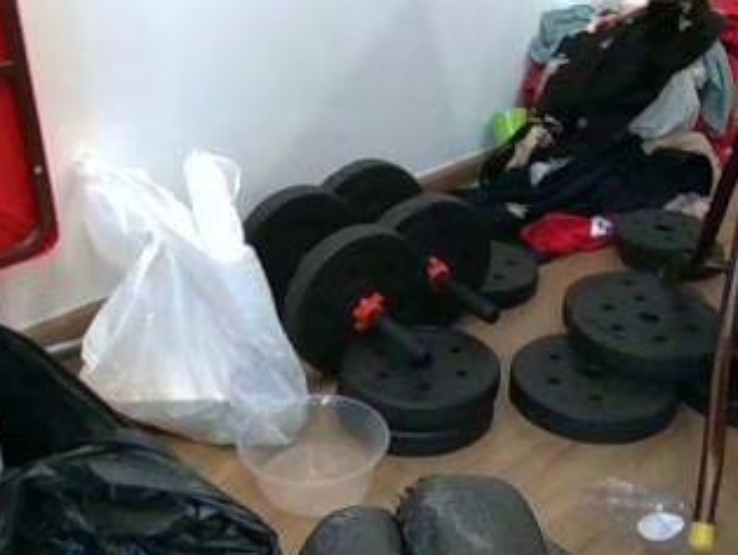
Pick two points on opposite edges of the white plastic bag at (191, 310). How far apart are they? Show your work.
Actual size ≈ 34.2 cm
Opposite edges: (188, 156), (195, 438)
Size in the image = √((195 - 188)² + (438 - 156)²) = 282 px
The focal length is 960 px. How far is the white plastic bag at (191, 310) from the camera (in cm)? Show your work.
Distance from the camera = focal length · actual size / size in the image = 960 · 34.2 / 282 = 116.4 cm
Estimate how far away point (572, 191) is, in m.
1.604
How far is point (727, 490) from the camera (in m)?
1.073
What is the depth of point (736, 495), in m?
1.066
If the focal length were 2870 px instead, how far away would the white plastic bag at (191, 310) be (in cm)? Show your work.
Distance from the camera = focal length · actual size / size in the image = 2870 · 34.2 / 282 = 348.1 cm
